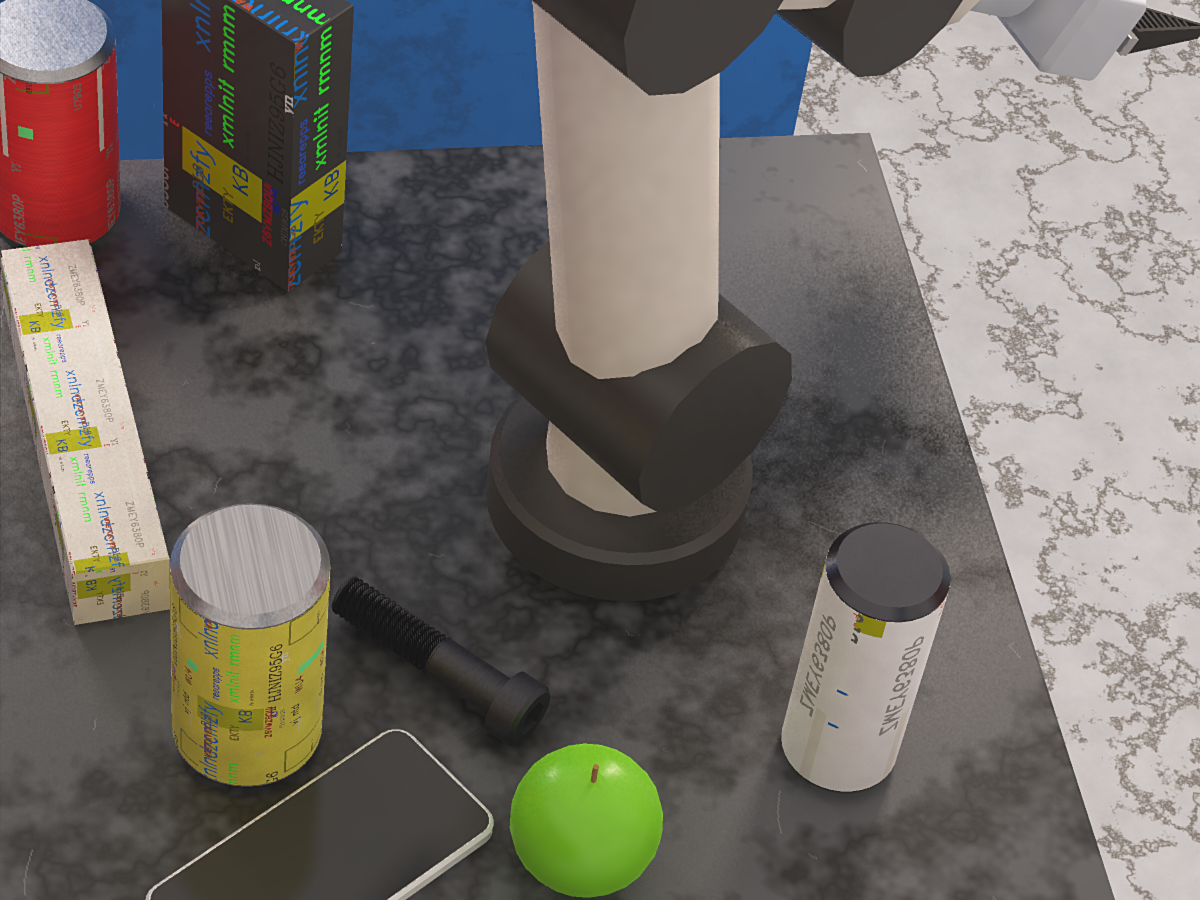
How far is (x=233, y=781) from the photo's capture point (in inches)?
49.93

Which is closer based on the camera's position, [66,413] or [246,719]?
[246,719]

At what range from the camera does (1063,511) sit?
2622 millimetres

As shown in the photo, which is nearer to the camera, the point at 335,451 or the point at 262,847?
the point at 262,847

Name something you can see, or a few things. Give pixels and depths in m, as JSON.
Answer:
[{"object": "box", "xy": [84, 433], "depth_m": 1.349}, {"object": "bolt", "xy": [447, 662], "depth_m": 1.302}]

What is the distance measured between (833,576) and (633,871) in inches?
5.94

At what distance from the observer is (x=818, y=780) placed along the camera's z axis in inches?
51.15

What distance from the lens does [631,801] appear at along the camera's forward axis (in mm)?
1224

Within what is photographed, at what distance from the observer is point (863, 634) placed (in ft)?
3.993

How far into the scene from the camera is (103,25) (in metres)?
1.409

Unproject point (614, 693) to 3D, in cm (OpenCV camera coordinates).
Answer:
(0.7, 11.1, 133.0)

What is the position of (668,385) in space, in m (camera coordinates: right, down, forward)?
(0.030, -0.028, 1.267)

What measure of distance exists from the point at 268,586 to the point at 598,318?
0.183 meters

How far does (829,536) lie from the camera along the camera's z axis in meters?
1.404

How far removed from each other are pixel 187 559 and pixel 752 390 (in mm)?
271

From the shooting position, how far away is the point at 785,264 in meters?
1.523

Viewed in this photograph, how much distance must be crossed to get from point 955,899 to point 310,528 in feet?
1.071

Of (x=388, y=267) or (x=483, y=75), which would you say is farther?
(x=483, y=75)
